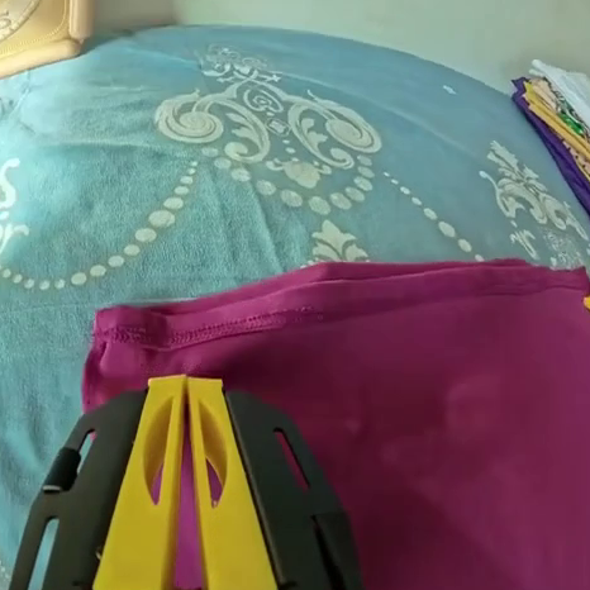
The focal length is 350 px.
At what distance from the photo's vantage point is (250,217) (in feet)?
1.104

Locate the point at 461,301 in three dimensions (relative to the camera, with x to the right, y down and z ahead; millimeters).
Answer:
(154, -1, 323)

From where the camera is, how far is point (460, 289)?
12.72 inches

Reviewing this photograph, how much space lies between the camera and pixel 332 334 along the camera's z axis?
10.49 inches

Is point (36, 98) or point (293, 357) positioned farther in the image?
point (36, 98)

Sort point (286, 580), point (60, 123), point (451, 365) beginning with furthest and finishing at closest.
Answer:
point (60, 123), point (451, 365), point (286, 580)

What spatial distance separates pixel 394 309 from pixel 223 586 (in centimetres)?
26.9

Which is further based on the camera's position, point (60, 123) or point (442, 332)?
point (60, 123)

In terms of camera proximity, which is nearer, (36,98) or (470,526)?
(470,526)

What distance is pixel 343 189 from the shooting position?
0.398 metres

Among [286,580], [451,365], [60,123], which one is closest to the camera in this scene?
[286,580]

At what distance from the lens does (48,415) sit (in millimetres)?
190

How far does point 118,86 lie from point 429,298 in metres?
0.470

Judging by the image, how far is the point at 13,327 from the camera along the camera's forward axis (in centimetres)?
21.6

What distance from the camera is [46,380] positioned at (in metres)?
0.203

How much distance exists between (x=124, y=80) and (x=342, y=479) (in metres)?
0.558

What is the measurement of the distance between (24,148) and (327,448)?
450mm

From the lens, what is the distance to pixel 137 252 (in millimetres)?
283

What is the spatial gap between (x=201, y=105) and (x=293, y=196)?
0.631 feet

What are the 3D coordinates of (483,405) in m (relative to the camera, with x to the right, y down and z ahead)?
(0.172, 0.085, 0.293)

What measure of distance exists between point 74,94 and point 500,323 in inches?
22.88

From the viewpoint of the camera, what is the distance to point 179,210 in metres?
0.321

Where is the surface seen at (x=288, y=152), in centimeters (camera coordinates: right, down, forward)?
(-0.1, -16.4, 41.0)
